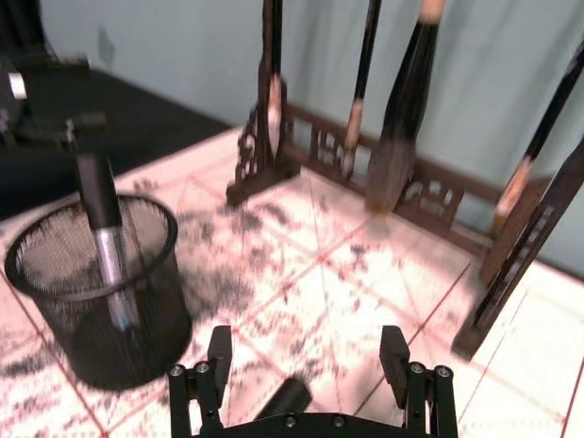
please estimate depth for the point at x=123, y=16
Answer in a sentence.

The distance from the camera to the point at x=123, y=16 is 62.8 centimetres.

how far away is the point at x=558, y=128 from the camera in this shot
Answer in a sentence.

The point at x=558, y=128 lies at roughly 31.0 centimetres from the camera.

Find the distance between the hanging brushes located at x=405, y=98 and the camera. Answer in a sentence.

The hanging brushes located at x=405, y=98 appear at a camera distance of 23.9 centimetres.

What is the true 3D distance from the point at x=558, y=248 to the point at x=570, y=413? Answer in a sentence.

The straight-line distance between the point at x=558, y=248 and the point at x=570, y=413 is 16.5 centimetres.

Distance from the point at x=196, y=343 to the hanging brushes located at x=405, y=98? Answer in a sentence.

Measured in 3D, the distance from the hanging brushes located at x=405, y=98 to the point at x=196, y=343 is 22.2 centimetres.

